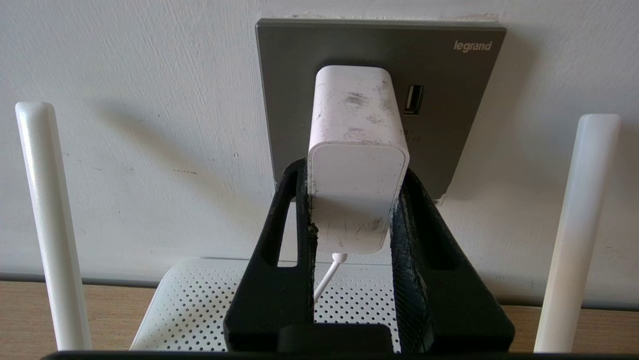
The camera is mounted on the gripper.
Bucketing x into two bins where bin 0 is the left half, which does the dark grey wall socket fall in, column 0 or column 1? column 1
After a pan to centre the dark grey wall socket that stops halfway, on which side of centre does the dark grey wall socket remain, right or left? right
